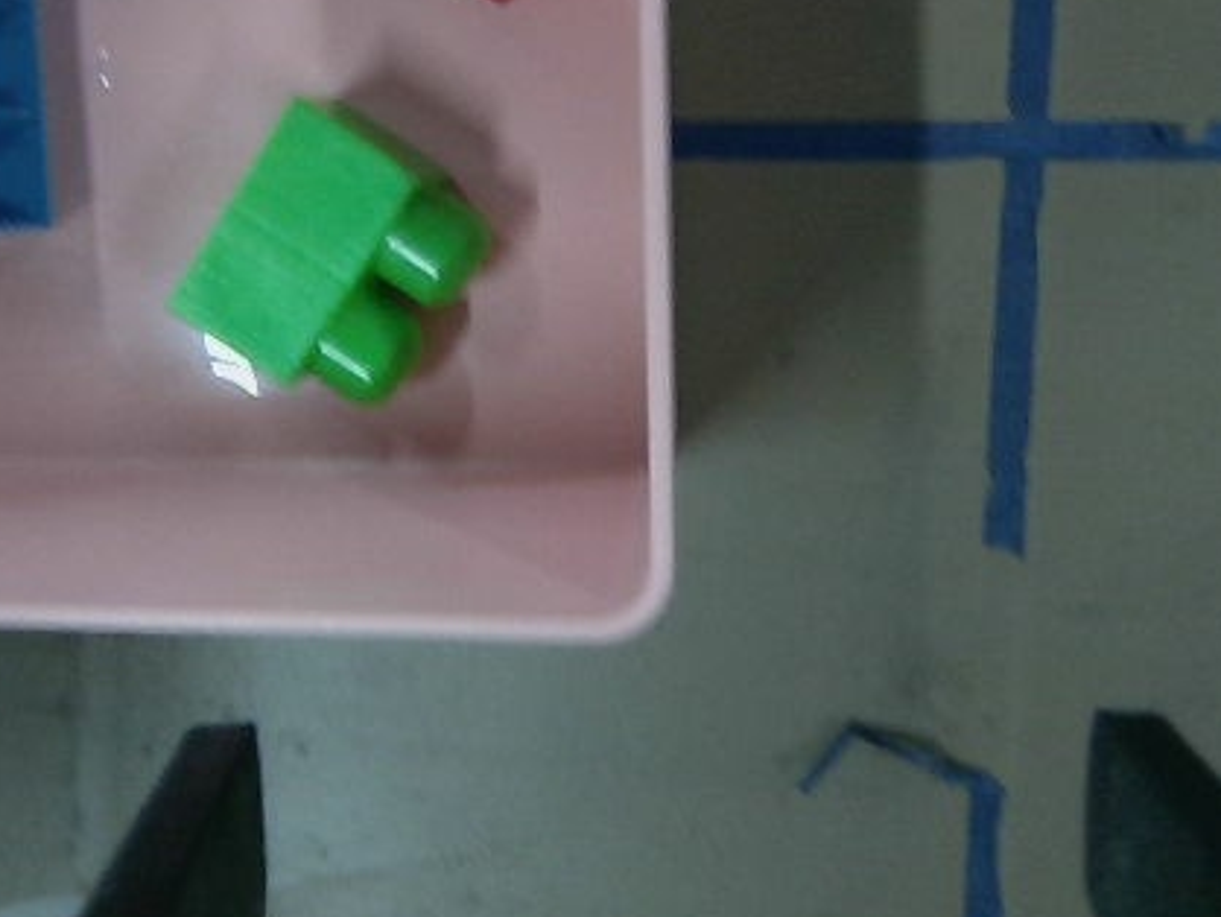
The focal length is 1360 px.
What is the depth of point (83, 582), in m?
0.288
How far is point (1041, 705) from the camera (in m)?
0.343
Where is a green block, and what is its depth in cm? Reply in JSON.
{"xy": [343, 232], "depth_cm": 32.9}
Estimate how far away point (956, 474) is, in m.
0.342
